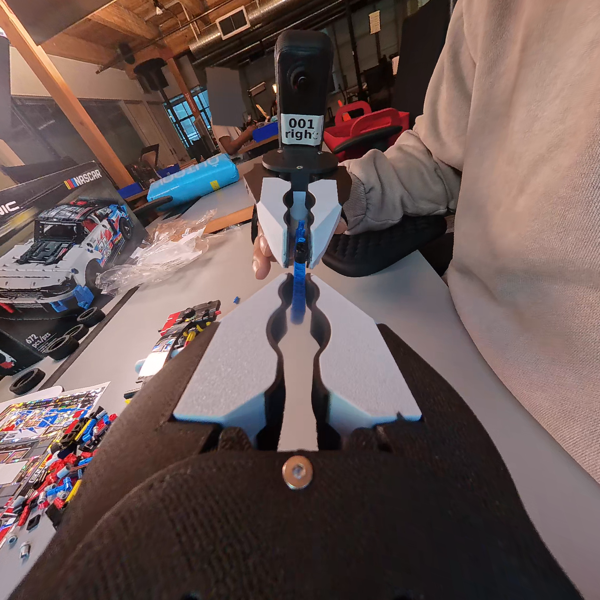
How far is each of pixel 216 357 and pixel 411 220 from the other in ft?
1.248

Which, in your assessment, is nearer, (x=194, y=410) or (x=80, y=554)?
(x=80, y=554)

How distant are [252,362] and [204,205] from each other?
0.996 meters

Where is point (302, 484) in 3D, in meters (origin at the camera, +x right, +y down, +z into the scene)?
(0.000, 0.039, 0.053)

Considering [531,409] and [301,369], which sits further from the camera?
[301,369]

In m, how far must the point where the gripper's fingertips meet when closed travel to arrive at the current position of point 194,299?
0.361

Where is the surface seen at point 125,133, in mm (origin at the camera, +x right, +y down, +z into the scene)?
(-3341, -3197, 4827)

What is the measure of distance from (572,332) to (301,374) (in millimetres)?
198

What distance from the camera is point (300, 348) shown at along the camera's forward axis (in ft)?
0.920

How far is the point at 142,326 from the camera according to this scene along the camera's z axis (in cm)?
44.4

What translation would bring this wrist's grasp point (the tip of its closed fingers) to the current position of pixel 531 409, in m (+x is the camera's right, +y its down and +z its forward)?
(0.152, 0.087, 0.013)

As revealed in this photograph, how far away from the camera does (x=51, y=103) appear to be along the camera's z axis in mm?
3677

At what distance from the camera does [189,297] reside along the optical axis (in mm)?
471

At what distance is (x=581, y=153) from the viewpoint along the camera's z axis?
0.135 meters

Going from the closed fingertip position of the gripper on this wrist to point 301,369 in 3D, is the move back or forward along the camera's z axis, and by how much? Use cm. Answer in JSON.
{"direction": "forward", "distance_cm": 10.6}

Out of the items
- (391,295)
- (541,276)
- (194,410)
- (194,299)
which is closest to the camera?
(194,410)

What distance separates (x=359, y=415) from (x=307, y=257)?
121mm

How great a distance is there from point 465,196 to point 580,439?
0.676 ft

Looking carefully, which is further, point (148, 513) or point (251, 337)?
point (251, 337)

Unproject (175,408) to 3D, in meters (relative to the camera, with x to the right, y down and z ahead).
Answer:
(-0.032, 0.028, 0.066)

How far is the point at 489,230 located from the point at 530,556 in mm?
225

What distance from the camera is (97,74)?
4514mm

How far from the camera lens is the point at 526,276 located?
17.4 cm

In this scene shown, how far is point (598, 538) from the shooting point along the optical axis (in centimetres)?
12.1

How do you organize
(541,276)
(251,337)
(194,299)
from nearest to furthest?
(251,337) < (541,276) < (194,299)

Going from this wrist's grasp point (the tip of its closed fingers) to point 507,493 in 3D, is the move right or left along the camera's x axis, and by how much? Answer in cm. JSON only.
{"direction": "right", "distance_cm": 4.2}

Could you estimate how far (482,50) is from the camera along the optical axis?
0.674ft
